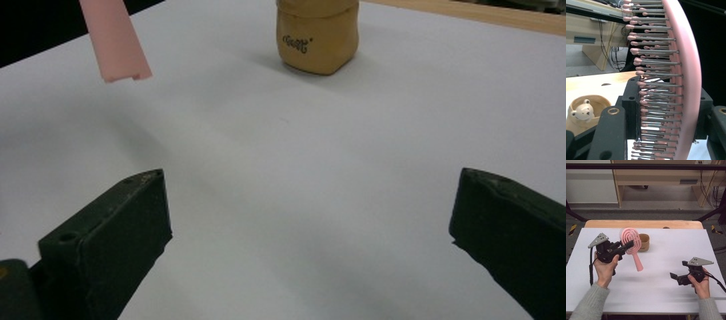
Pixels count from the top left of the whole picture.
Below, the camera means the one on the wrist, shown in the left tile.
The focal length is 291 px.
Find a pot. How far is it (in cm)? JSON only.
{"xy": [319, 39], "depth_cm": 26.4}
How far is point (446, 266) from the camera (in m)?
0.152
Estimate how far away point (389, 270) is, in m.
0.156
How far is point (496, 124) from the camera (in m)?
0.213
